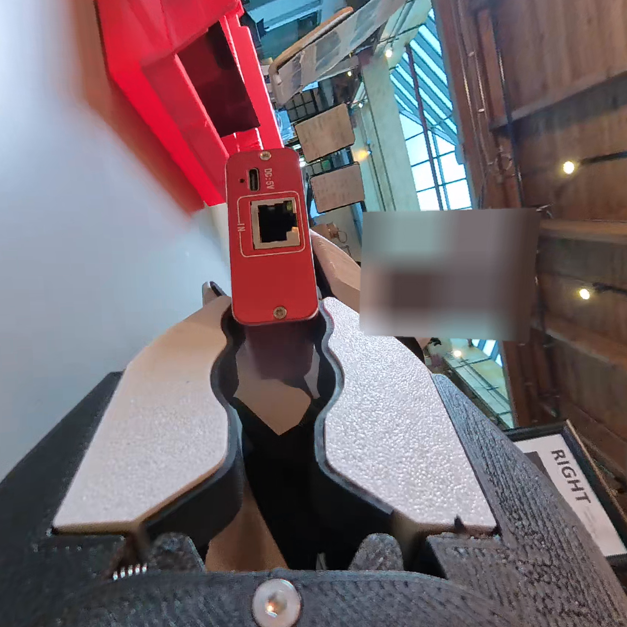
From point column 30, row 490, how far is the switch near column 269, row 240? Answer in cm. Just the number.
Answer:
8
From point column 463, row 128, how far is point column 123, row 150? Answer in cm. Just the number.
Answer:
561
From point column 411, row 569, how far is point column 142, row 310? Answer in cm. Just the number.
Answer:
20
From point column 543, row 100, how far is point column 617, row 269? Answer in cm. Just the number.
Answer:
171
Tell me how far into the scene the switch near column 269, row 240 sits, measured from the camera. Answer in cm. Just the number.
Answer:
11
